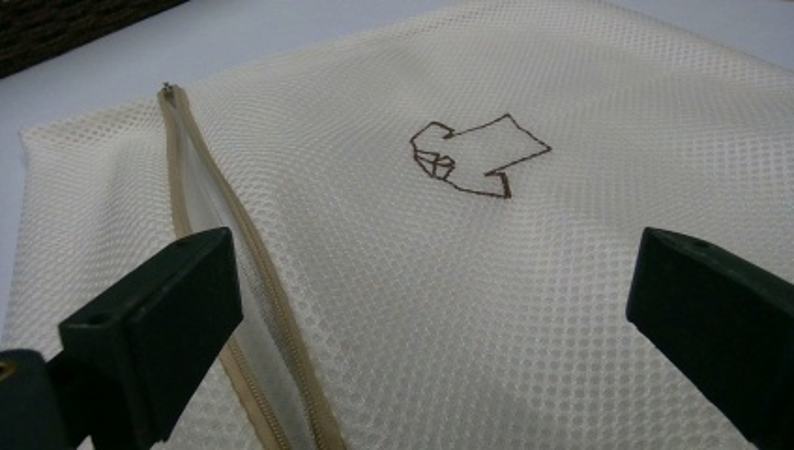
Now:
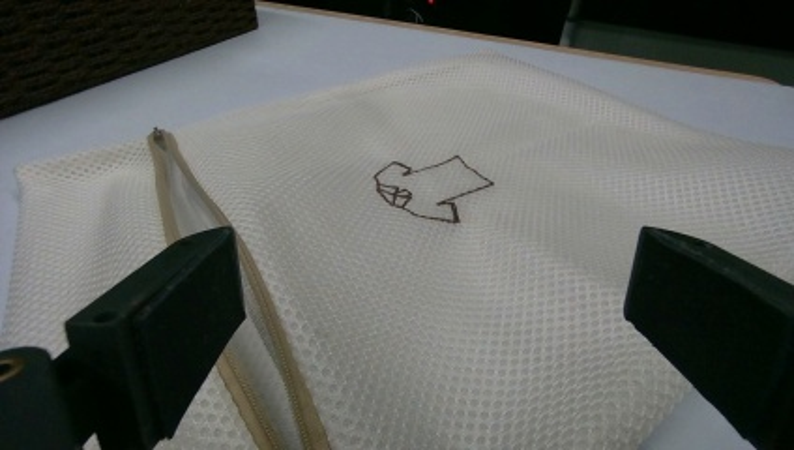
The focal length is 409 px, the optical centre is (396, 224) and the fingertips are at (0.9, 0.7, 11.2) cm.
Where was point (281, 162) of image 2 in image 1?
[304, 123]
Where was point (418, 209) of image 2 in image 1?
[462, 181]
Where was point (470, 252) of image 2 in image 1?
[524, 235]
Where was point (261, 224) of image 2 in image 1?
[280, 200]
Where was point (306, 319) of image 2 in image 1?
[324, 314]
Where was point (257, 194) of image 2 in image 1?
[274, 166]
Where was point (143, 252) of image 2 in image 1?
[149, 233]
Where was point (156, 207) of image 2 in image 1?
[166, 176]
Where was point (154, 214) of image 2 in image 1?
[164, 186]
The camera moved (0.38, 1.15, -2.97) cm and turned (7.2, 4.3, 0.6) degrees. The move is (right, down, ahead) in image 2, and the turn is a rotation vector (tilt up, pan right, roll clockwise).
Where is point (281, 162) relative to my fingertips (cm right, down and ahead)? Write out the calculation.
Same point in image 1: (304, 123)
Lens distortion: small
Corrected for the turn = (304, 123) rotated by (-7.2, -4.3, -0.6) degrees = (273, 176)
Parallax in y = 176 - 162 = 14 px
Pixels from centre = 176 - 224 = -48 px
Depth = (focal length * move down - pixels from centre * move ahead) / parallax = (409 * 1.15 - (-48) * (-2.97)) / 14 = (470.35 - 142.56) / 14 = 327.79 / 14 = 23.4 cm
Right of the camera = (x - centre x) * depth / focal length = (281 - 396) * 23.4 / 409 = -6.6 cm
Down from the camera = (y - centre y) * depth / focal length = (162 - 224) * 23.4 / 409 = -3.5 cm
From the fingertips = (right, down, depth) - fingertips = (-6.6, -3.5, 23.4) - (0.9, 0.7, 11.2) = (-7.5, -4.2, 12.2) cm
If I closed now, would that point be between the fingertips? no
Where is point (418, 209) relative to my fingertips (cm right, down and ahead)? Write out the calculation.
Same point in image 1: (462, 181)
Lens distortion: small
Corrected for the turn = (462, 181) rotated by (-7.2, -4.3, -0.6) degrees = (430, 232)
Parallax in y = 232 - 209 = 23 px
Pixels from centre = 232 - 224 = 8 px
Depth = (focal length * move down - pixels from centre * move ahead) / parallax = (409 * 1.15 - 8 * (-2.97)) / 23 = (470.35 - (-23.76)) / 23 = 494.11 / 23 = 21.5 cm
Right of the camera = (x - centre x) * depth / focal length = (418 - 396) * 21.5 / 409 = 1.2 cm
Down from the camera = (y - centre y) * depth / focal length = (209 - 224) * 21.5 / 409 = -0.8 cm
From the fingertips = (right, down, depth) - fingertips = (1.2, -0.8, 21.5) - (0.9, 0.7, 11.2) = (0.3, -1.5, 10.3) cm
If I closed now, would that point be between the fingertips? no
